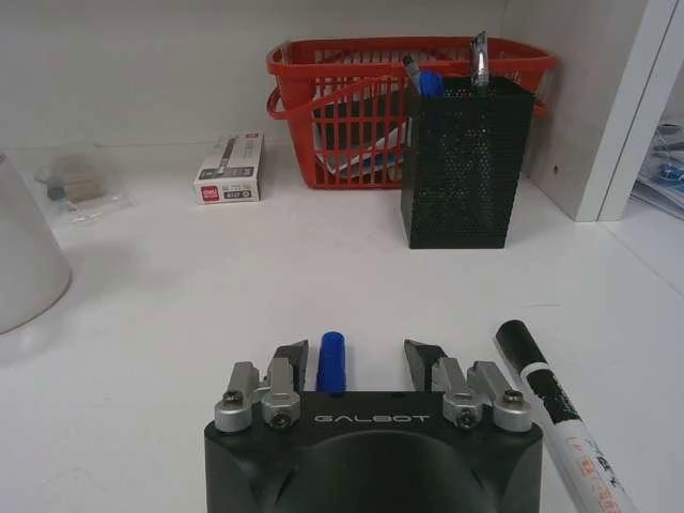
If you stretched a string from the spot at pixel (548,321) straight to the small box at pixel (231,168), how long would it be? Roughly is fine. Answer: Straight line: 12 inches.
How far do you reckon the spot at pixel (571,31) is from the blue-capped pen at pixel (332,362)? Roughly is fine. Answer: 13 inches
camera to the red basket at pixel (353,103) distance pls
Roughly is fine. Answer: Depth: 14 inches.
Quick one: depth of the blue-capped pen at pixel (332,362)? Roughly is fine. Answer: Roughly 8 inches from the viewpoint.
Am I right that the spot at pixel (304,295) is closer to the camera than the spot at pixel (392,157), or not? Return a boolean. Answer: True
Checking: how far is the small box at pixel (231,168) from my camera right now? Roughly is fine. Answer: 16 inches, roughly.
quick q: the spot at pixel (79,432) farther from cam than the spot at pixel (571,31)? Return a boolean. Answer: False
